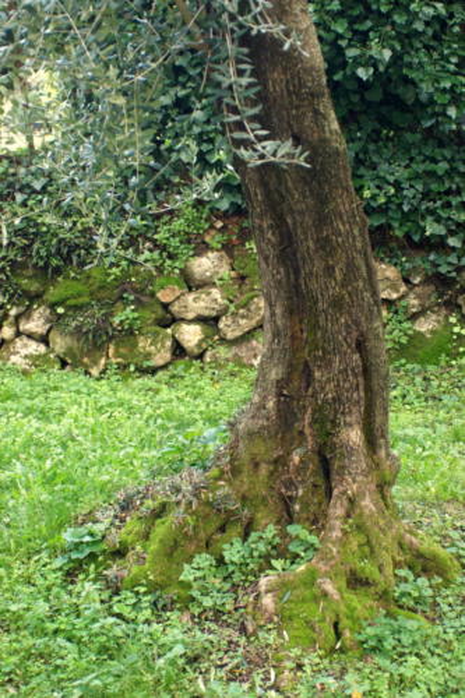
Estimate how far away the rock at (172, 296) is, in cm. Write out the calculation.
Edges: (159, 301), (178, 286)
True size ~ 16.1 cm
Size in pixels = sqrt((178 - 159)**2 + (301 - 286)**2) = 24 px
Focal length ~ 1590 px
Depth = focal length * true size / size in pixels = 1590 * 16.1 / 24 = 1066.6 cm
